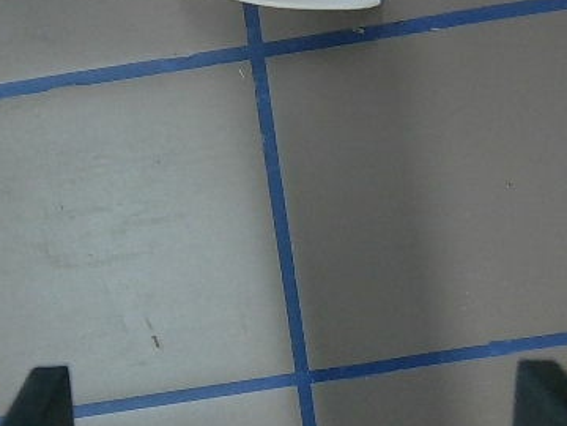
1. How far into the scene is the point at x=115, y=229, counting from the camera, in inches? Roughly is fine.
20 inches
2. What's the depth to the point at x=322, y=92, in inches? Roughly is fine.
20 inches
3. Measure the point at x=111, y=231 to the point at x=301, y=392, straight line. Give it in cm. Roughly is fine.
18 centimetres
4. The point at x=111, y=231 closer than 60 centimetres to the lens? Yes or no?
yes
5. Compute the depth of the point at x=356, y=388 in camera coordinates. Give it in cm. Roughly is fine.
54 centimetres
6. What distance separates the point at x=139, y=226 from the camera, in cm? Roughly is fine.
51 centimetres
